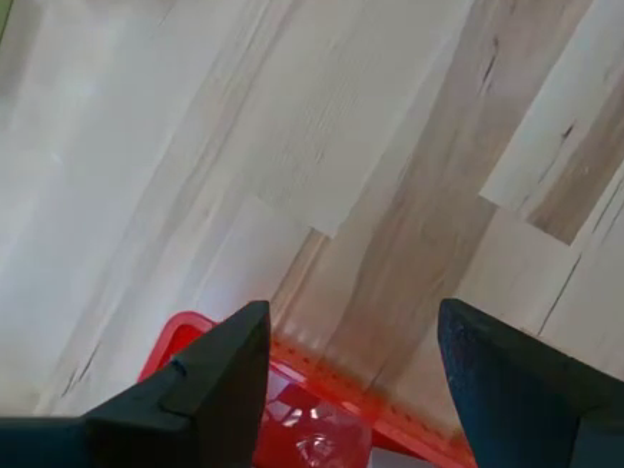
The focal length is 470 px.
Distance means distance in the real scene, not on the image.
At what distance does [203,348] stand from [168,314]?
5.96 inches

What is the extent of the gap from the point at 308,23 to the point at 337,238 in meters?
0.10

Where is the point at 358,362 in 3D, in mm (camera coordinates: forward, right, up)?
(209, 21, -58)

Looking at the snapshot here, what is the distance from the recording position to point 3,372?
0.762ft

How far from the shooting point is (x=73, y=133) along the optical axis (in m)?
0.22

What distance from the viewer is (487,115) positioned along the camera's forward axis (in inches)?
7.84

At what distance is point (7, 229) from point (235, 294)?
0.12 metres

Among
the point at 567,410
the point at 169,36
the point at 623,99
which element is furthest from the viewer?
the point at 169,36

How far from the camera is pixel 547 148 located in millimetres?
196

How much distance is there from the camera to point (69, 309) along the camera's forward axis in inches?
8.92

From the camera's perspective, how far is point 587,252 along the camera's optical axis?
19.5 cm

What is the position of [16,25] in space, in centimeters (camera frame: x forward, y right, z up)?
(22.6, -14.3, 10.1)

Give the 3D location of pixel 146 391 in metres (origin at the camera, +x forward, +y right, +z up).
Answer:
(0.064, -0.023, -0.022)

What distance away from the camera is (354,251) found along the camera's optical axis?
0.21 metres

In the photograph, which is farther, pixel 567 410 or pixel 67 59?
pixel 67 59

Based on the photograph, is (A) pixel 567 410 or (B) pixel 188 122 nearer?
(A) pixel 567 410

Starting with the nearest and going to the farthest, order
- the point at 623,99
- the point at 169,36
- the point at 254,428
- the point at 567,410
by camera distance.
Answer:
the point at 567,410
the point at 254,428
the point at 623,99
the point at 169,36

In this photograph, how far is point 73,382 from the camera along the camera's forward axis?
22.7cm

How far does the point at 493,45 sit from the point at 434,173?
0.06 m

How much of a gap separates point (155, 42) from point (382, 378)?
187mm

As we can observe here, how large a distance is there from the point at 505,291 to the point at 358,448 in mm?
95

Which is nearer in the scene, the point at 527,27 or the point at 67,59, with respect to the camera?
the point at 527,27

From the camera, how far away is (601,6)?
0.19 meters
